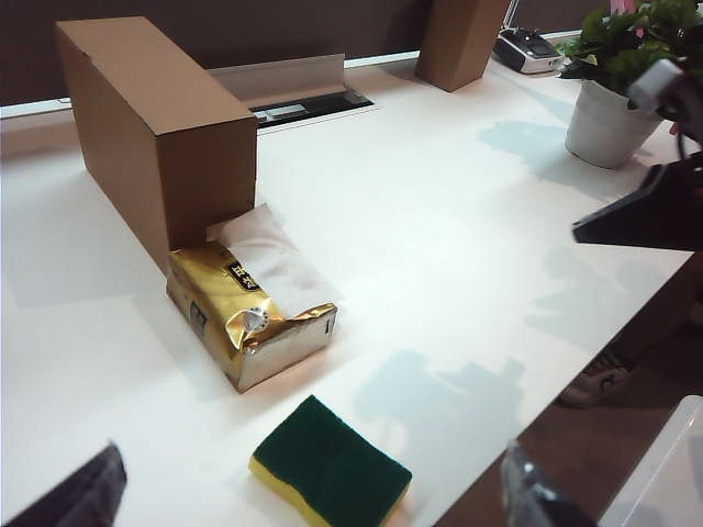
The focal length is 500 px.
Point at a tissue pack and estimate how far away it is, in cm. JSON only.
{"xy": [237, 321], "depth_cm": 41.5}
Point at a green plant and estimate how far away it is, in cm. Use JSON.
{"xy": [616, 48], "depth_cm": 80.9}
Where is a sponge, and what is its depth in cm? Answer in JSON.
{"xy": [341, 482], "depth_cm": 36.3}
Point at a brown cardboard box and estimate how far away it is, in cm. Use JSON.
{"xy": [169, 139], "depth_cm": 39.3}
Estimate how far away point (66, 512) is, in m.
0.075
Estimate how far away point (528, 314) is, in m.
0.582
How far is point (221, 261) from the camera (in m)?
0.453
